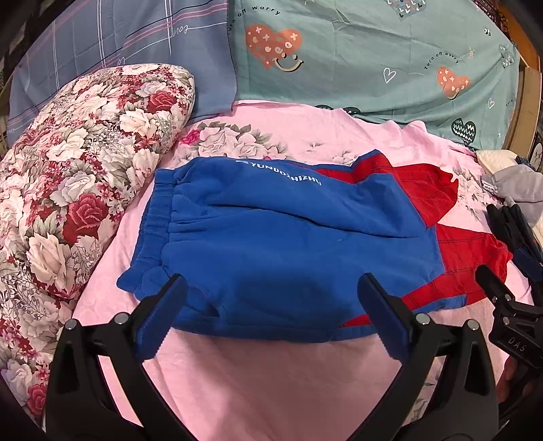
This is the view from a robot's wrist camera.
Question: Is the spot at (191, 303) set back farther from the camera than the pink bed sheet at (272, 380)?
Answer: yes

Question: What is the depth value of the spot at (148, 208), in mm? Digits only.
Answer: 249

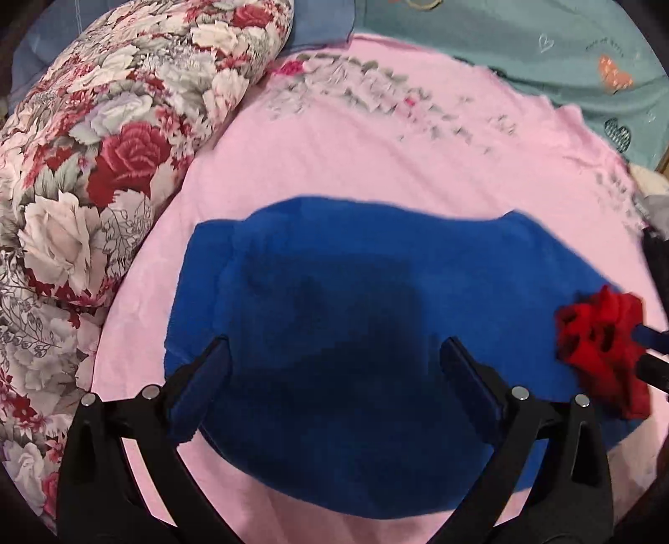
Question: Is the spot at (284, 260) set back farther from the camera than the spot at (212, 180)?
Answer: no

Question: What is the depth value of the spot at (177, 298), in mm? Digits only.
Answer: 117

